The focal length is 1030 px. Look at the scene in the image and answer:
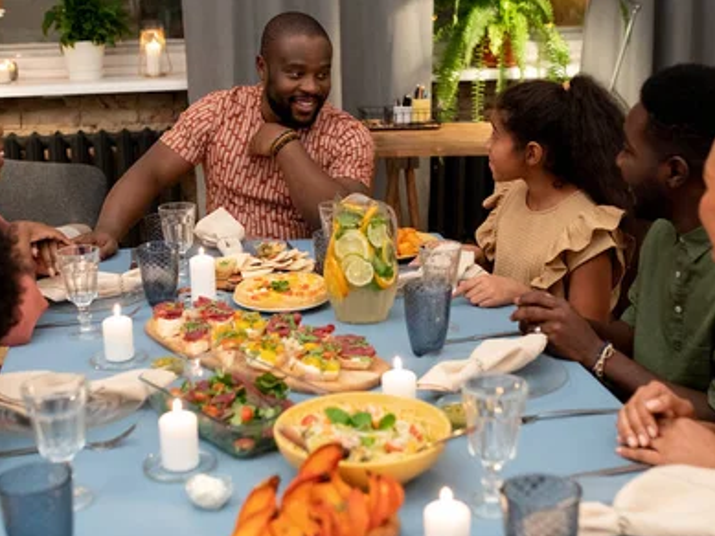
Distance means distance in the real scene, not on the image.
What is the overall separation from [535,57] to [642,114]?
262cm

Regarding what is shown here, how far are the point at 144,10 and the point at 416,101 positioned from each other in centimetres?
129

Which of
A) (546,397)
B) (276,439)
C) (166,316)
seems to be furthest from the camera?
(166,316)

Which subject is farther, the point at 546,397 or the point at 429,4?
the point at 429,4

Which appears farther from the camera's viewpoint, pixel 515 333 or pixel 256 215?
pixel 256 215

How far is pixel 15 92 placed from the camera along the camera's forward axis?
4.11 meters

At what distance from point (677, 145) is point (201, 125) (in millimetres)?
1692

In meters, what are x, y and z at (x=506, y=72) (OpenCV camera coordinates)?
(0.63, -0.83, 4.37)

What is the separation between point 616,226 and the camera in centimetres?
222

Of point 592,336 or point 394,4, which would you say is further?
point 394,4

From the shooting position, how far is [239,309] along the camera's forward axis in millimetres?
2133

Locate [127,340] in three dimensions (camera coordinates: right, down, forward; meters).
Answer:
(-0.41, 0.13, 1.83)

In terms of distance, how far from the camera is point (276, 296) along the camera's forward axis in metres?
2.16

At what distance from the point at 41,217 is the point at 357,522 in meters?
2.36

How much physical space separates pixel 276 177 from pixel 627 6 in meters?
1.87

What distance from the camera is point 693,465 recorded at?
1365mm

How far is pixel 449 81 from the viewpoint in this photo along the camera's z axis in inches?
170

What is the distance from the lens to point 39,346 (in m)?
1.93

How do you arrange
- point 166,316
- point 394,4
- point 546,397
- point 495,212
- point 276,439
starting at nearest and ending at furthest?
point 276,439 → point 546,397 → point 166,316 → point 495,212 → point 394,4

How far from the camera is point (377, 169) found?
425 centimetres

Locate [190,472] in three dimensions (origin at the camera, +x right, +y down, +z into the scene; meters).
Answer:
(-0.23, 0.28, 1.39)

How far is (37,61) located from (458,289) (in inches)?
111

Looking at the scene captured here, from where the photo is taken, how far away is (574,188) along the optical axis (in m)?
2.37
